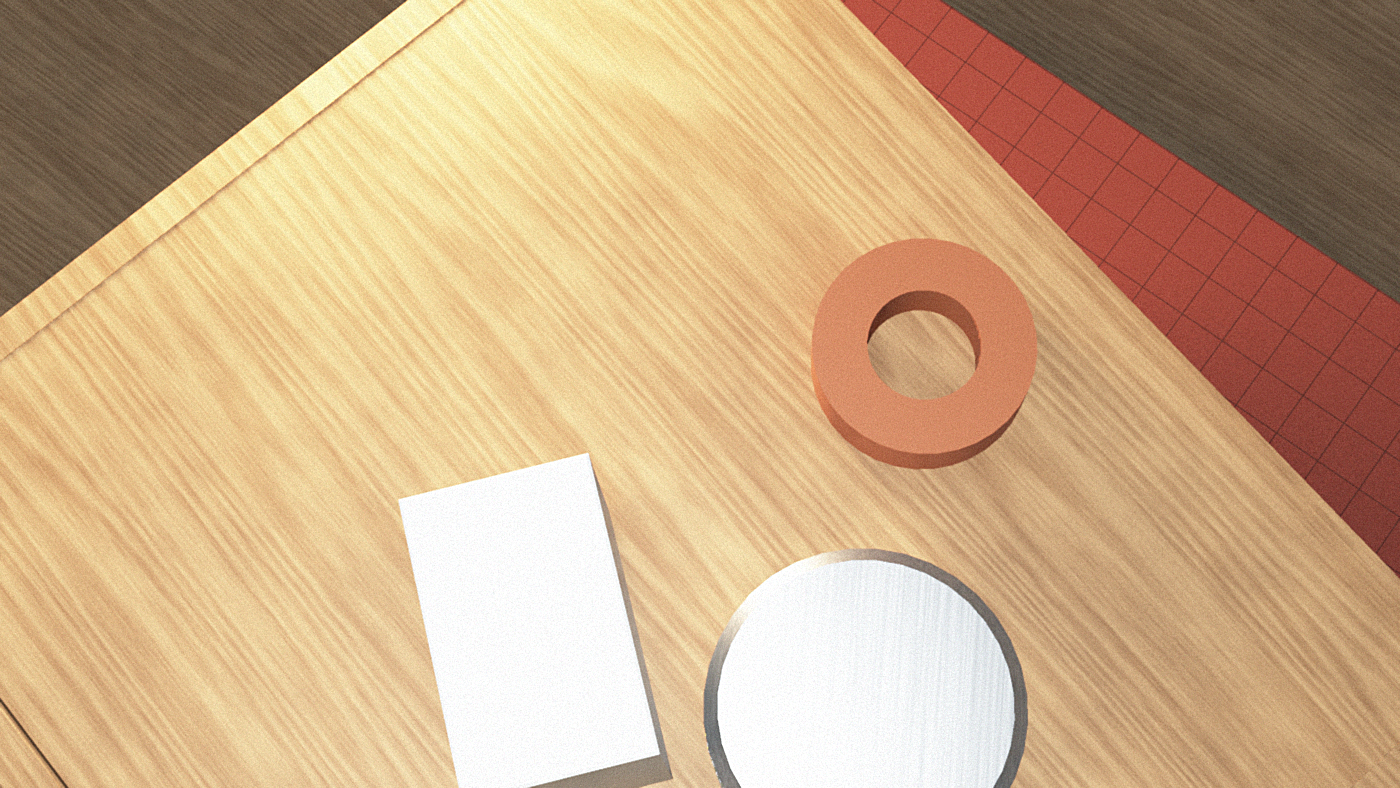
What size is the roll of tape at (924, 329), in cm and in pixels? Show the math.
True size ≈ 6.6 cm
Edges: (924, 238), (924, 468)
Size in the image = 468 − 238 = 230 px
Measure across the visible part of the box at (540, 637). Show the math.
True size ≈ 5.0 cm
Edges: (433, 663), (633, 615)
Size in the image = √((633 − 433)² + (663 − 615)²) = 206 px
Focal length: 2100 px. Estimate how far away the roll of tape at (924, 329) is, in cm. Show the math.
Distance from the camera = focal length × true size ÷ size in the image = 2100 × 6.6 ÷ 230 = 60.3 cm
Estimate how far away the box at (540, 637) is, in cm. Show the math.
Distance from the camera = focal length × true size ÷ size in the image = 2100 × 5.0 ÷ 206 = 51.0 cm
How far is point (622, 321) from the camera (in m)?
0.612
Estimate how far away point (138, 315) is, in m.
0.618
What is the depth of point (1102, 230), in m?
1.139
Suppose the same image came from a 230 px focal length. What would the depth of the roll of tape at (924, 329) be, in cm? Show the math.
Distance from the camera = focal length × true size ÷ size in the image = 230 × 6.6 ÷ 230 = 6.6 cm
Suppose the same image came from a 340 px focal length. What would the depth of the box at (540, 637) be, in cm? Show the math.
Distance from the camera = focal length × true size ÷ size in the image = 340 × 5.0 ÷ 206 = 8.3 cm
